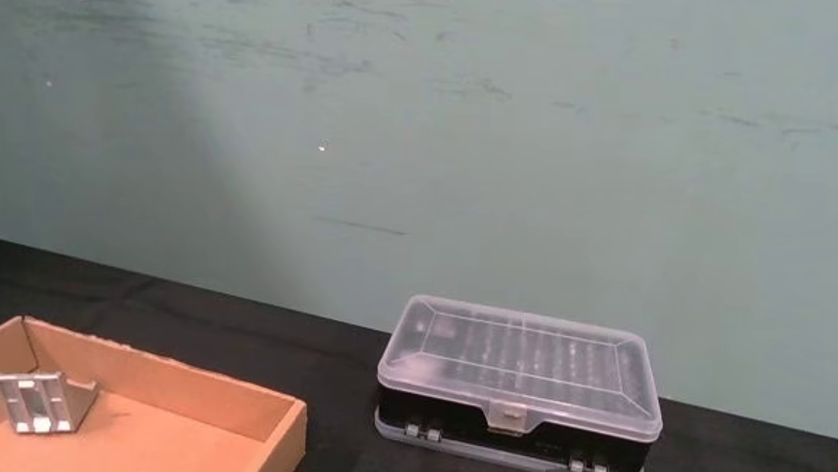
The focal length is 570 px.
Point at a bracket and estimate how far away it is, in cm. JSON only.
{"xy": [45, 404], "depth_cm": 32.0}
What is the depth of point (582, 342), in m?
0.36
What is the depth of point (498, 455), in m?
0.33
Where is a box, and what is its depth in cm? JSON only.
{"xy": [518, 390], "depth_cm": 31.7}
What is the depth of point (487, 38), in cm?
56.5
